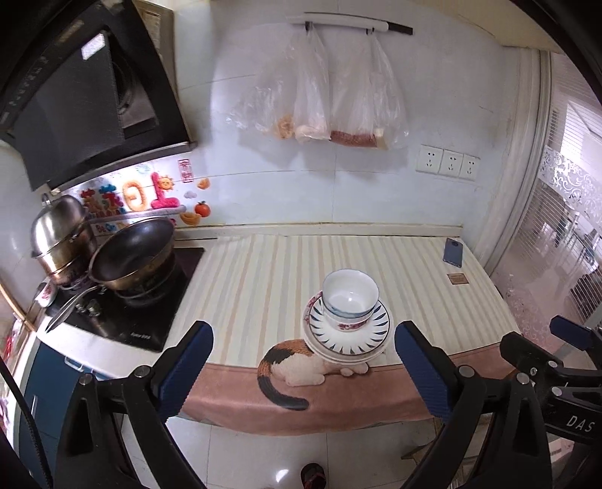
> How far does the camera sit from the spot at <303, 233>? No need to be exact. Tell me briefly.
Estimated at 0.79 metres.
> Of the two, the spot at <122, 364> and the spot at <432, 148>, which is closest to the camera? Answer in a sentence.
It looks like the spot at <122, 364> is nearer.
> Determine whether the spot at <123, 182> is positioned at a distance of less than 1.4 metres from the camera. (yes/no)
yes
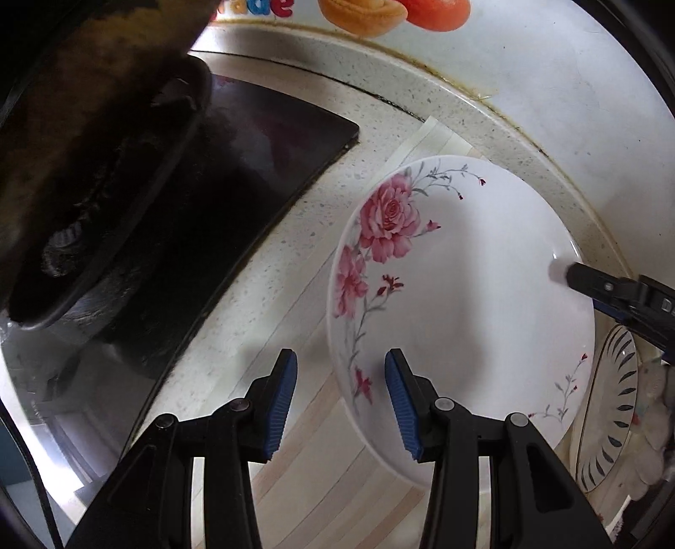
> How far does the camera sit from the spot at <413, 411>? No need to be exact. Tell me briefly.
Estimated at 0.08 metres.
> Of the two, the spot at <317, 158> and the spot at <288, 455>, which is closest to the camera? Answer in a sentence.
It looks like the spot at <288, 455> is nearer.
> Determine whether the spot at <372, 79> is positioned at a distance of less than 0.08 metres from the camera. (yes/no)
no
